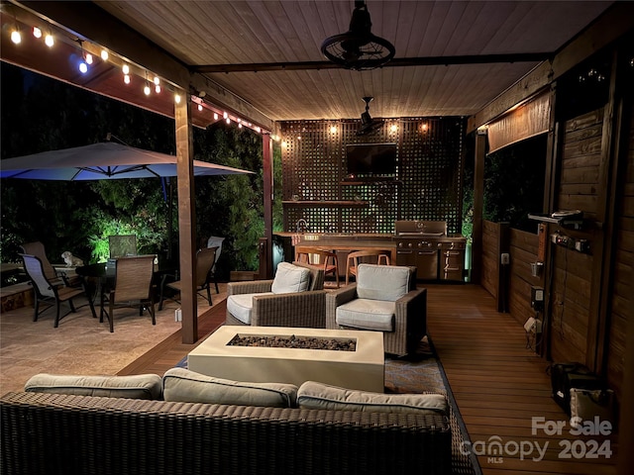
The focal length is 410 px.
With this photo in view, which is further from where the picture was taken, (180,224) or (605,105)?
(180,224)

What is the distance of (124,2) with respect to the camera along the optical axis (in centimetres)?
261

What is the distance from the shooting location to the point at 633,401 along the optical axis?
1.81m

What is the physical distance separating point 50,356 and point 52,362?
0.18 meters

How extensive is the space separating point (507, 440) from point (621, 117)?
2177 mm

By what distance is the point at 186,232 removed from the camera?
13.7 ft

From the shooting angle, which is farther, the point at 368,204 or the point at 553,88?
the point at 368,204

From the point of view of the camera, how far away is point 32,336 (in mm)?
4461

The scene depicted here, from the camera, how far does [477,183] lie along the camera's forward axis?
6797 millimetres

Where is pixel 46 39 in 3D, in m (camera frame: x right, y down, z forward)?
(-1.72, -1.26, 2.63)

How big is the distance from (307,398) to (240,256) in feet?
22.1

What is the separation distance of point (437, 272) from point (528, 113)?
315 centimetres

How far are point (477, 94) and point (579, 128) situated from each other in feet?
7.42

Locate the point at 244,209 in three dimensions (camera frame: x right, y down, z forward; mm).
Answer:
(-1432, -555, 8148)

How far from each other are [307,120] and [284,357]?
5.85 metres

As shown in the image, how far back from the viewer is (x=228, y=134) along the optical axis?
8078 mm

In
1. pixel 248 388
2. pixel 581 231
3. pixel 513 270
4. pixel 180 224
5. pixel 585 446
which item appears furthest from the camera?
pixel 513 270

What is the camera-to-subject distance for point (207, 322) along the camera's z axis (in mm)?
5066

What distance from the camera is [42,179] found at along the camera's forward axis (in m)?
6.05

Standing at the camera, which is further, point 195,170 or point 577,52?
point 195,170

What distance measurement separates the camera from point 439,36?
3.25 metres

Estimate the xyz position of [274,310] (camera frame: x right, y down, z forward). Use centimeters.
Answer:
(-39, 67, 382)

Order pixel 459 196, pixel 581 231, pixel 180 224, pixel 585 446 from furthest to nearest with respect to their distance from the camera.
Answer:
1. pixel 459 196
2. pixel 180 224
3. pixel 581 231
4. pixel 585 446
